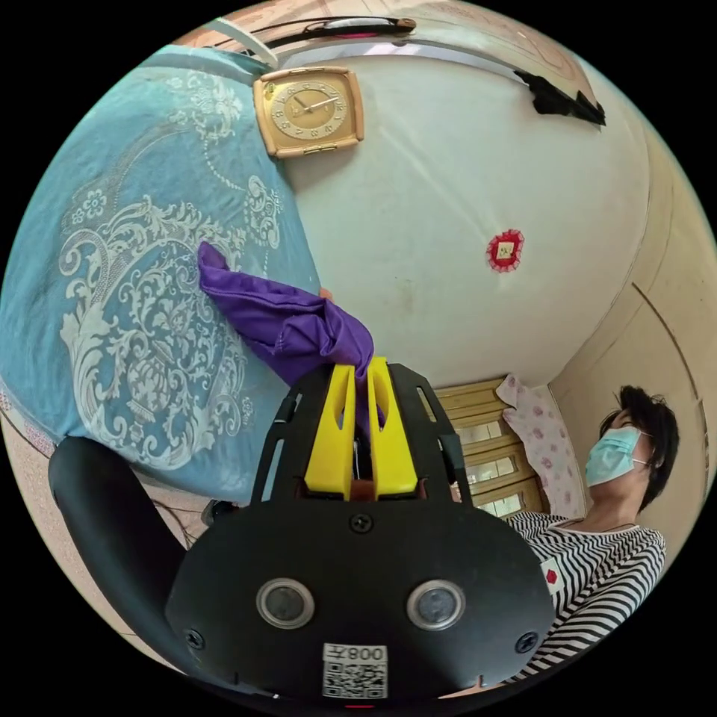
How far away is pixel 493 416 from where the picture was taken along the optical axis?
6.502 ft

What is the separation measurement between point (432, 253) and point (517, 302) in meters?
0.879

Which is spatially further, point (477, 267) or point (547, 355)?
point (547, 355)

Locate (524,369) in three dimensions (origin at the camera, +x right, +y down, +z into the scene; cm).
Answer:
(200.5, 3.8, 212.1)

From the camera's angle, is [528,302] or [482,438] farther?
[482,438]

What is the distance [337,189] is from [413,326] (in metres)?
1.055

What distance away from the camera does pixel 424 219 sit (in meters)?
0.919

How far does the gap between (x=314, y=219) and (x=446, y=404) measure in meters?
2.049

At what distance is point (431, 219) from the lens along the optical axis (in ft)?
3.007

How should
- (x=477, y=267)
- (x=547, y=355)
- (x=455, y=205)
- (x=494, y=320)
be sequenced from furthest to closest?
(x=547, y=355), (x=494, y=320), (x=477, y=267), (x=455, y=205)

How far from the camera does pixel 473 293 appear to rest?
4.284ft

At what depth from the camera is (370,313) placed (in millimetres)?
1412

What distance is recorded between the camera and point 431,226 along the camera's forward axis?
0.946 meters

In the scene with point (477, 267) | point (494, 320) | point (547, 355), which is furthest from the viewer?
point (547, 355)

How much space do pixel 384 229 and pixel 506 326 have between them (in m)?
1.345

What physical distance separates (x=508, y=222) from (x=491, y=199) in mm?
195

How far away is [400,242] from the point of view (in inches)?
40.25

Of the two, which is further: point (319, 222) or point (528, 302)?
point (528, 302)

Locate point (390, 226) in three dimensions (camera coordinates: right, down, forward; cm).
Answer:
(14.8, -72.7, 94.8)

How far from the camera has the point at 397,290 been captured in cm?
127.8

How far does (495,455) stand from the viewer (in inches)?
69.43

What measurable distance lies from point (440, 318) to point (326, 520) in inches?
63.16

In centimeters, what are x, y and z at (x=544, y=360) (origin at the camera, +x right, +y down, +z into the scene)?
(225.8, -7.2, 199.6)
